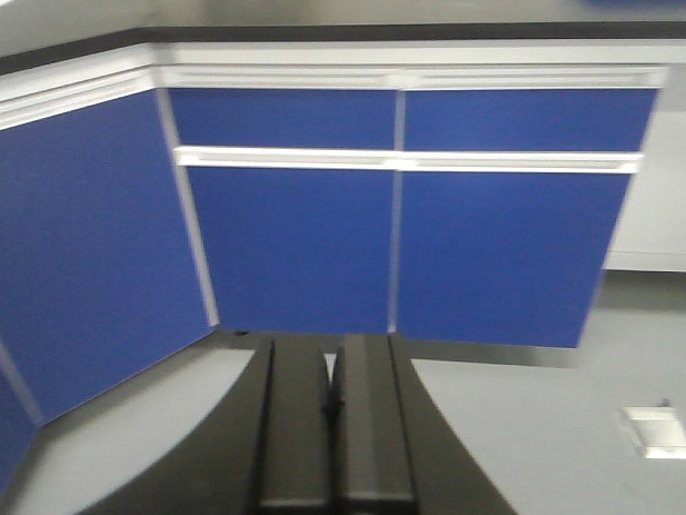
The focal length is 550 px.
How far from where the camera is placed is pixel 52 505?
1.00 meters

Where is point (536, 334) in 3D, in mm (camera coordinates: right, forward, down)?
(400, 1153, 158)

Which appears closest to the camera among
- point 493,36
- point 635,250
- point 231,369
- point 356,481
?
point 356,481

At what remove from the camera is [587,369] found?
1257 mm

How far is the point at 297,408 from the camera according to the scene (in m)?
0.10

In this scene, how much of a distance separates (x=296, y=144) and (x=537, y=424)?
2.475 feet

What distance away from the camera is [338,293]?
3.621 ft

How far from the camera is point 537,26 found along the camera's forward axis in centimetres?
75.5

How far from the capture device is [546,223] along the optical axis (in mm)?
979

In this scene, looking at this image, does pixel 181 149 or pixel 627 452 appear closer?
pixel 181 149

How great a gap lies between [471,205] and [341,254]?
0.841 ft

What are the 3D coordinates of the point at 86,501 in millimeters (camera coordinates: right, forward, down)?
(-466, 1007, 441)

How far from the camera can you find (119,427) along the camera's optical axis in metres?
1.12

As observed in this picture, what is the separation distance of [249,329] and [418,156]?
1.766 ft

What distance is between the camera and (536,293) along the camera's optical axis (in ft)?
3.55

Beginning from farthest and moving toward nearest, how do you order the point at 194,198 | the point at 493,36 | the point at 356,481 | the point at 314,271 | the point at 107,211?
the point at 314,271 > the point at 194,198 > the point at 107,211 > the point at 493,36 > the point at 356,481

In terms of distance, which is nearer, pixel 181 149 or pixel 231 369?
pixel 181 149

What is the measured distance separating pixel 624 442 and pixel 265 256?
0.80 metres

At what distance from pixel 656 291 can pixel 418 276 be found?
0.77 meters

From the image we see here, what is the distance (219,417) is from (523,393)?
122.5 cm

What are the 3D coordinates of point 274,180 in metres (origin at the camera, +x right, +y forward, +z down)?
(-0.120, 0.949, -0.135)

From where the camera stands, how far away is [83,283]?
3.055 feet

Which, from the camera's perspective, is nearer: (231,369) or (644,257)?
(231,369)
